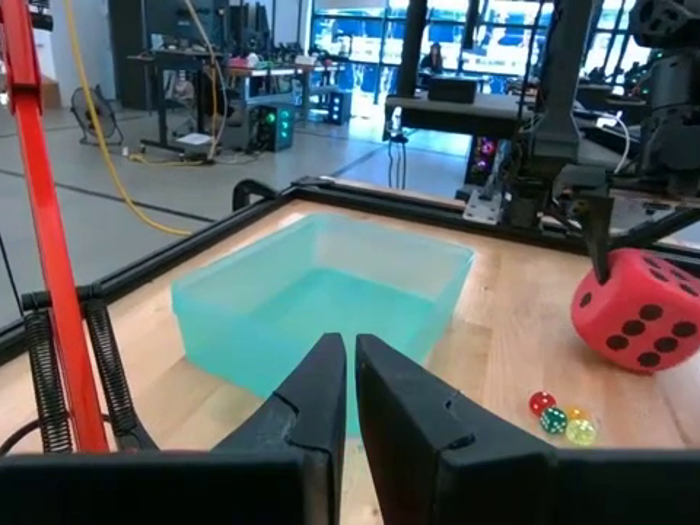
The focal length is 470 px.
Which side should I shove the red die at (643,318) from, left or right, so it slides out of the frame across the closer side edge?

left

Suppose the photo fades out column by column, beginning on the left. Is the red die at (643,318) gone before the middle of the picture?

no

